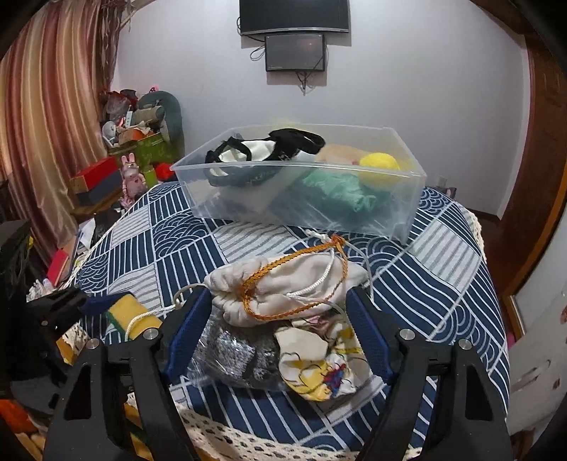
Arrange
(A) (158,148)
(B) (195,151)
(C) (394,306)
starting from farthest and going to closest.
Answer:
(A) (158,148) → (B) (195,151) → (C) (394,306)

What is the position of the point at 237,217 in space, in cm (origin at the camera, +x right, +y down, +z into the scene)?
(-4.4, -2.0, 23.9)

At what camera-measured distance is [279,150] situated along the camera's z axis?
18.3 centimetres

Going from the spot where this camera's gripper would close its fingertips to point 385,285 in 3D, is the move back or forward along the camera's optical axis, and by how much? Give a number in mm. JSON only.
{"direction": "forward", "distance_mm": 35}

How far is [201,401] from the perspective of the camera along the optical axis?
108mm

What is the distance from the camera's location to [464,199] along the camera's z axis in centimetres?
138.5

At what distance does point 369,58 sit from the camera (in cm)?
98.4

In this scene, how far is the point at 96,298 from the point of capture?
5.61 inches

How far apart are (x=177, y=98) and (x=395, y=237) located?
6.197 ft

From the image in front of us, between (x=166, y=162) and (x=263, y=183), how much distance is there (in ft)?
5.56

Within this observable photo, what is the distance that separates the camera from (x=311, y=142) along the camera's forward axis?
17.0 cm

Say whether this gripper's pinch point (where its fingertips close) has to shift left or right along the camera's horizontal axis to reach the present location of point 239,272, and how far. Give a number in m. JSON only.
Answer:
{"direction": "left", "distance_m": 0.022}

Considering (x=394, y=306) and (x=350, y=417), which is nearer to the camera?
(x=350, y=417)

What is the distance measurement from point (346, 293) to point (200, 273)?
0.456 feet

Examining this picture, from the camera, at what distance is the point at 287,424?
95 millimetres

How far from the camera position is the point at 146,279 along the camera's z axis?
7.78 inches

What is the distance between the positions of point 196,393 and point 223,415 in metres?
0.03

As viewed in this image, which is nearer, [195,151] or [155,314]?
[155,314]

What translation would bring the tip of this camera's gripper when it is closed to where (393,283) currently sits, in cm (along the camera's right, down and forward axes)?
(9.6, 0.4, 3.4)

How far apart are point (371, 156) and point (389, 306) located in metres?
0.15

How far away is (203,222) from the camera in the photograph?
256 millimetres

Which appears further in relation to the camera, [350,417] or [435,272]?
[435,272]

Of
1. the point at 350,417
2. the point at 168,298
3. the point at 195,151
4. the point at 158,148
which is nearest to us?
the point at 350,417

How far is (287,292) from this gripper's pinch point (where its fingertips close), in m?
0.02

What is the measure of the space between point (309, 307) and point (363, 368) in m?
0.05

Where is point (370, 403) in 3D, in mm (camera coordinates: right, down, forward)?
(58, 104, 98)

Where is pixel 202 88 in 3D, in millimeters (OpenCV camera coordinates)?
(-577, -1125, 1330)
